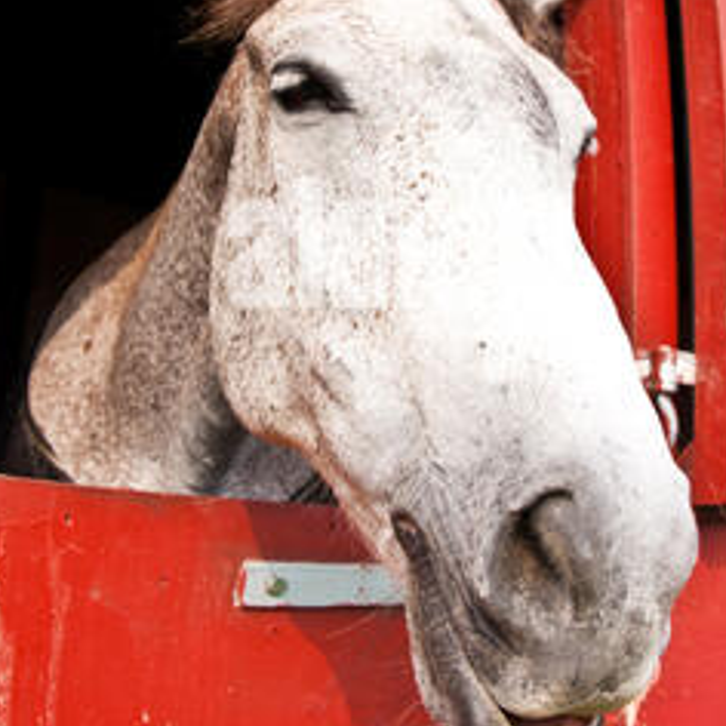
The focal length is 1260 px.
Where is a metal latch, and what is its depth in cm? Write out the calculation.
Position in the image: (315, 586)
Edge pixels: (235, 586), (398, 589)
Size in pixels = sqrt((398 - 235)^2 + (589 - 586)^2) = 163 px
True size: about 15.0 cm
Depth = focal length * true size / size in pixels = 1260 * 15.0 / 163 = 116.0 cm
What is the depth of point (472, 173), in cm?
101.0
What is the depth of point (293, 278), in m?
1.07
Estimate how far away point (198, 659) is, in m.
1.08
